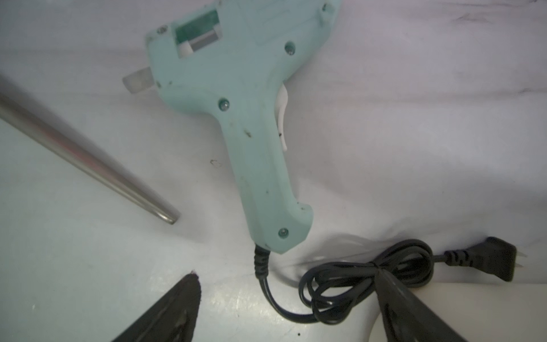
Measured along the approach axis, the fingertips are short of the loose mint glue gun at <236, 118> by 2.5 centimetres.
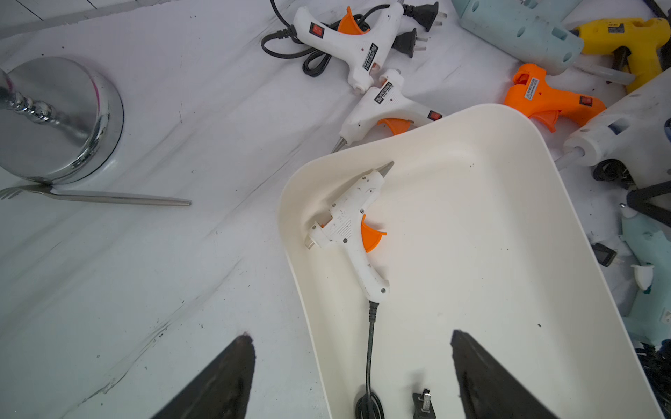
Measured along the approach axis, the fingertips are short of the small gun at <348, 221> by 15.6 centimetres.
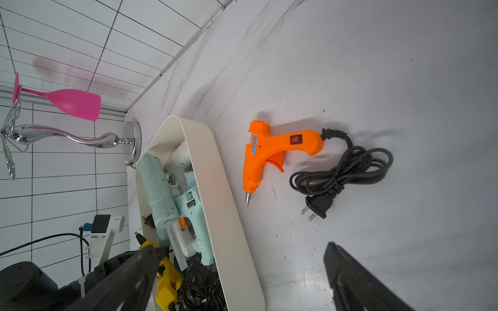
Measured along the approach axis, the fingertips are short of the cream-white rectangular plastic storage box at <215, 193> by 16.1 centimetres.
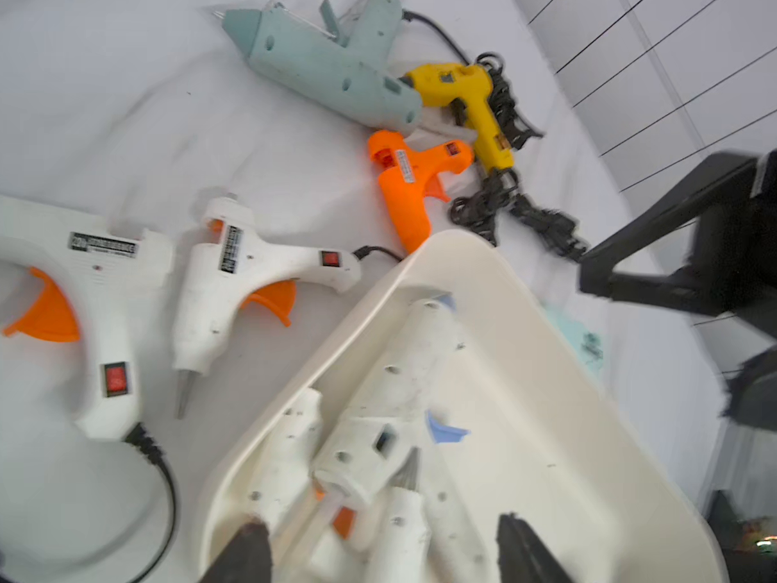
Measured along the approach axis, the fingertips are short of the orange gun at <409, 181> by 28.9 centimetres.
